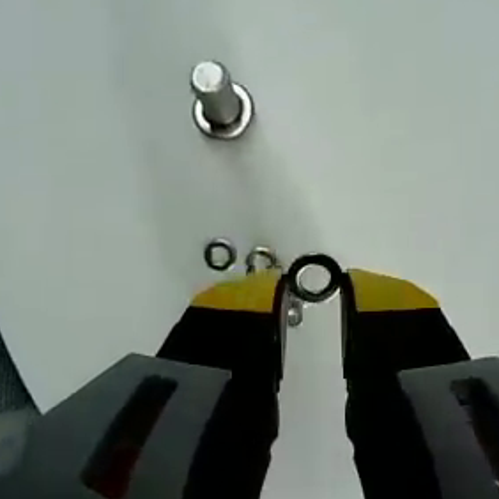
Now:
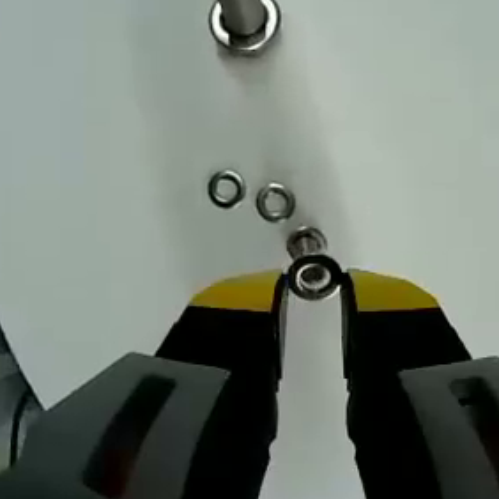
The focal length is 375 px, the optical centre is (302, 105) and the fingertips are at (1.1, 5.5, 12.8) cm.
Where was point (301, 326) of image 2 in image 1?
[301, 332]
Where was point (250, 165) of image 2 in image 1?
[238, 234]
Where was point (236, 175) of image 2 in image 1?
[227, 242]
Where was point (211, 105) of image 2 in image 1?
[199, 184]
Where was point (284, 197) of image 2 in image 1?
[269, 258]
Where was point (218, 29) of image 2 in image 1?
[200, 120]
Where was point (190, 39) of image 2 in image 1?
[175, 125]
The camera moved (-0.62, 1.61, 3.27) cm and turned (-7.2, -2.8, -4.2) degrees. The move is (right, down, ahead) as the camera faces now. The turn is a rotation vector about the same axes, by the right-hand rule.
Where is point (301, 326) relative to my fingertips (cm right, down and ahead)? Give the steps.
Same point in image 1: (301, 332)
Lens distortion: too large to triangulate
Depth by eye ≈ 17.1 cm
Right of the camera ≈ -0.1 cm
Down from the camera ≈ 11.5 cm
From the fingertips = (right, down, depth) − fingertips = (-0.1, 11.5, 17.1) − (1.1, 5.5, 12.8) = (-1.2, 6.0, 4.3) cm
If I closed now, would that point be between the fingertips? no
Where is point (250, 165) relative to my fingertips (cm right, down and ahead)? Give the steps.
Same point in image 1: (238, 234)
Lens distortion: too large to triangulate
Depth by eye ≈ 18.6 cm
Right of the camera = (x − centre x) × depth / focal length = (250 − 302) × 18.6 / 375 = -2.6 cm
Down from the camera = (y − centre y) × depth / focal length = (165 − 105) × 18.6 / 375 = 3.0 cm
From the fingertips = (right, down, depth) − fingertips = (-2.6, 3.0, 18.6) − (1.1, 5.5, 12.8) = (-3.7, -2.5, 5.8) cm
If I closed now, would that point be between the fingertips? no
